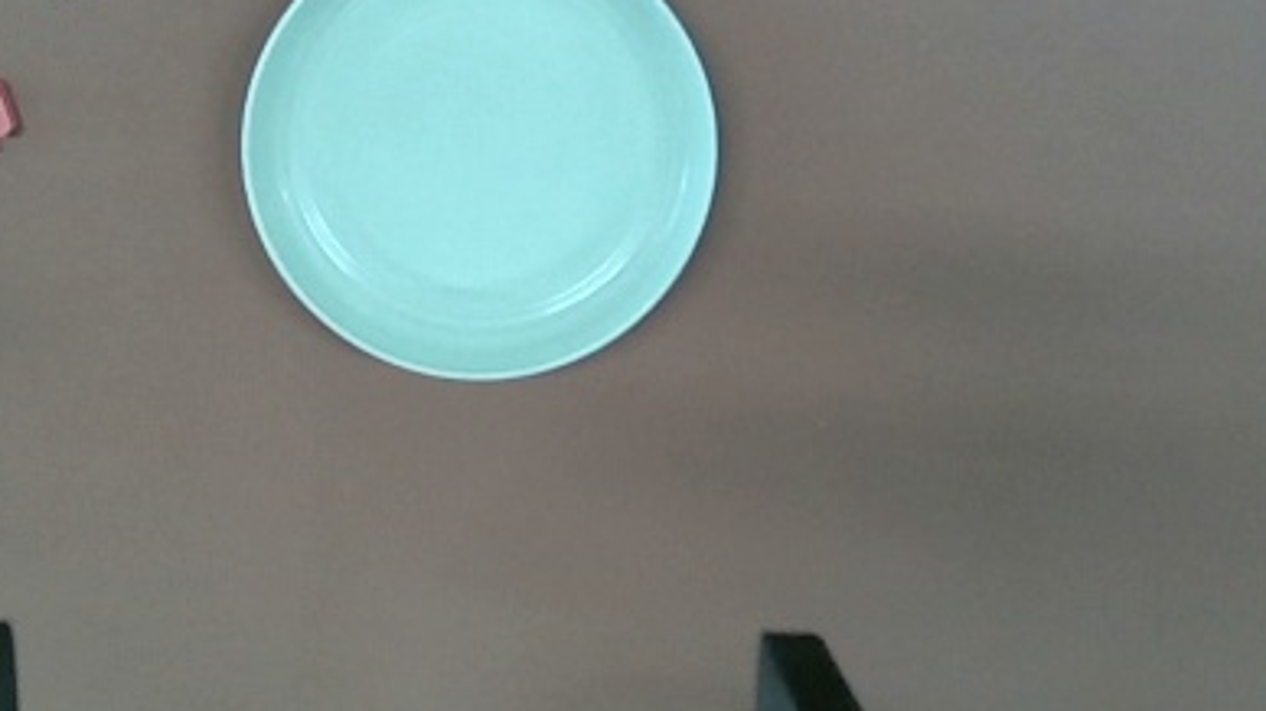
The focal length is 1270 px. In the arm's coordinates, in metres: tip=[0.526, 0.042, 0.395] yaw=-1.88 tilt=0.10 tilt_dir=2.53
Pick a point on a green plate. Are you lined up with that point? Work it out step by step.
Green plate: pixel (481, 148)
Where the gripper would land: (473, 147)
Error right in the image: about 0.003 m
Error up in the image: about 0.000 m
Image right, in the arm's axes = (cos(yaw), sin(yaw)) = (cos(-1.88), sin(-1.88)) = (-0.304, -0.953)
Image up, in the arm's axes = (-sin(yaw), cos(yaw)) = (0.953, -0.304)
Move = error right * image right + error up * image up = 0.003 * (-0.304, -0.953) + 0.000 * (0.953, -0.304) = (-0.001, -0.003) m
Goal = tip + move = (0.526, 0.042) + (-0.001, -0.003) = (0.525, 0.039) m
Length of the move = sqrt((-0.001)^2 + (-0.003)^2) = 0.003 m
Lined up (within 0.02 m)? 0.003 < 0.02, so yes
